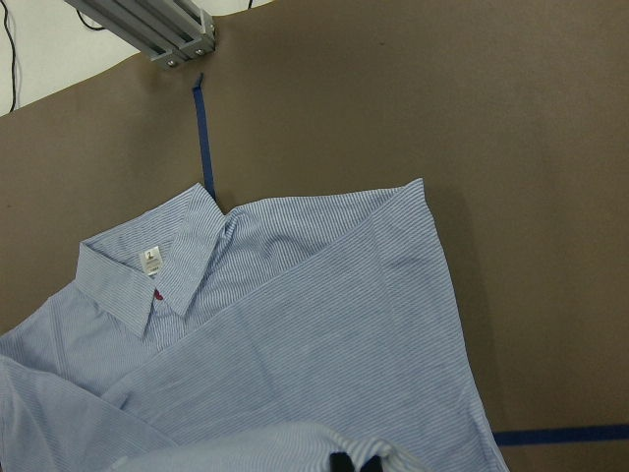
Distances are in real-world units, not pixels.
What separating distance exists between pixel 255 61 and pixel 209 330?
0.834ft

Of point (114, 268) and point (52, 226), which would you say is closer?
point (114, 268)

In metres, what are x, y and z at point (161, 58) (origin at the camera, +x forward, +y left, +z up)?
(0.441, 0.150, 0.171)

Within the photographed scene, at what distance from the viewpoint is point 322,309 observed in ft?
1.238

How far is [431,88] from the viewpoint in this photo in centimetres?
36.5

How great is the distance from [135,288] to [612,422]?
0.411 metres

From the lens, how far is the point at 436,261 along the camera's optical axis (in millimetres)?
342

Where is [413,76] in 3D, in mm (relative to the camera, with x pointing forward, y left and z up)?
(372, -80, 130)

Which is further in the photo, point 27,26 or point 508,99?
point 27,26

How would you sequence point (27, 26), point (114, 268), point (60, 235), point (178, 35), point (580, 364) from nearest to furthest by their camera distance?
point (580, 364)
point (178, 35)
point (114, 268)
point (60, 235)
point (27, 26)

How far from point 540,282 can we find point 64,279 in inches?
18.17

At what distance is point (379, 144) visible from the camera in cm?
37.6

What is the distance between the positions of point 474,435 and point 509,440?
24 mm

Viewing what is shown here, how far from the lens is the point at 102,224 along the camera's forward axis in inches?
18.82

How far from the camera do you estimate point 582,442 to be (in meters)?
0.303

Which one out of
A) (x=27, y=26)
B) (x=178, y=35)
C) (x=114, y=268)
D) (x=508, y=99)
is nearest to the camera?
(x=508, y=99)

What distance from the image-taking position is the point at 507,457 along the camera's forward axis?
1.044 ft

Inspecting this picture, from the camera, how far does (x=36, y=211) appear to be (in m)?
0.516

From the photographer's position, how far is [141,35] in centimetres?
40.7

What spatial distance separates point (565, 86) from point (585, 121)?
1.19 inches

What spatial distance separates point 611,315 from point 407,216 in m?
0.153

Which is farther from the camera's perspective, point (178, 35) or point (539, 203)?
point (178, 35)

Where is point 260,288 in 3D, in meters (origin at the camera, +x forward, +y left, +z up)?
(0.397, 0.048, -0.047)
